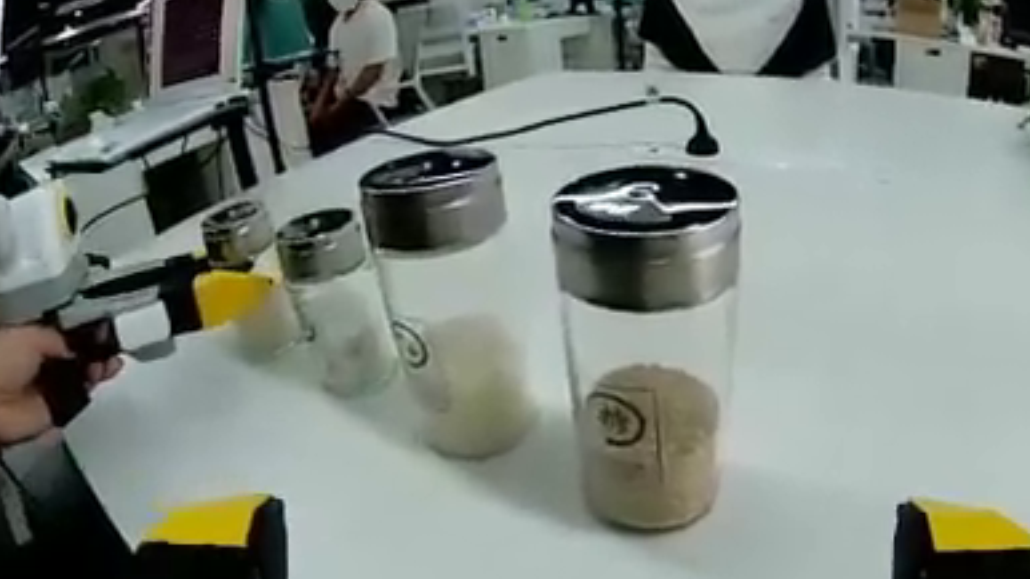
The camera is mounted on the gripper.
Query: What's the actual width across the small bottle at (644, 236)?
Result: I'd say 0.05 metres.
Query: I'd like the distance from the camera to the small bottle at (644, 236).
Result: Maybe 0.14 metres.
